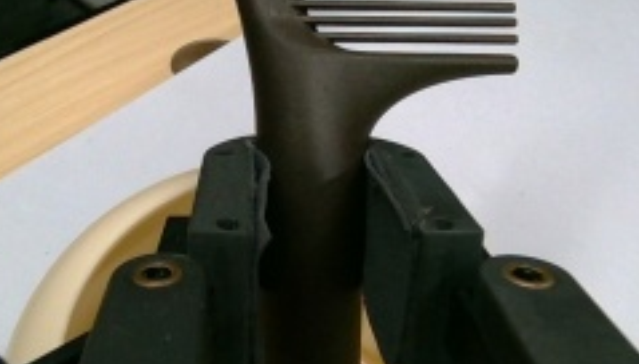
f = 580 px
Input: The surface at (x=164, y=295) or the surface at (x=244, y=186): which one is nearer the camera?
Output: The surface at (x=164, y=295)
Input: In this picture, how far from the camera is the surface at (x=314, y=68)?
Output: 10.1 cm
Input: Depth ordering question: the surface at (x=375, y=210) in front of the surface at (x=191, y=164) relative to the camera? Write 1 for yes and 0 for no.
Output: 1
